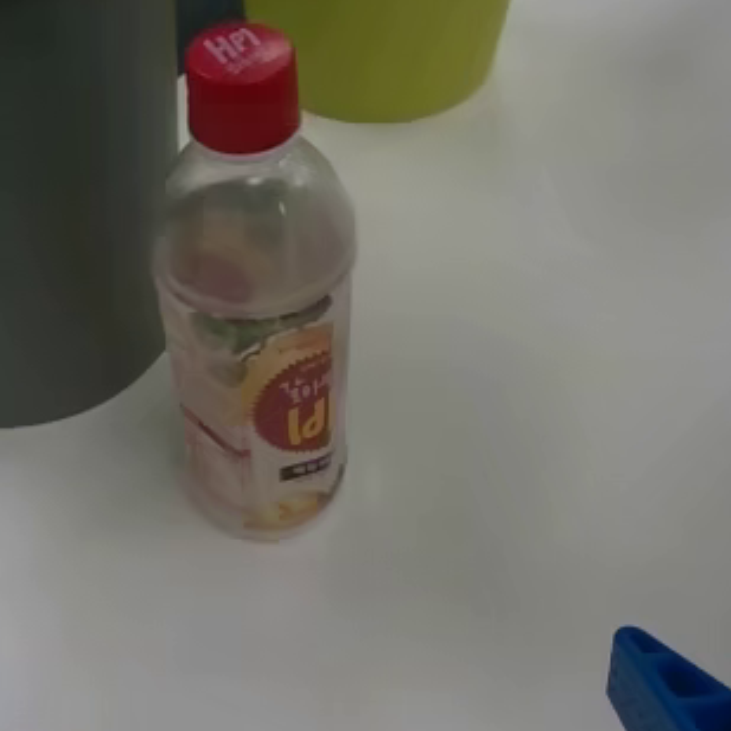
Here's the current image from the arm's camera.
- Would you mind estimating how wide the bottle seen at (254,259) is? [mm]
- 60 millimetres.
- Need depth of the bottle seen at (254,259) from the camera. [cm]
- 27.2 centimetres.
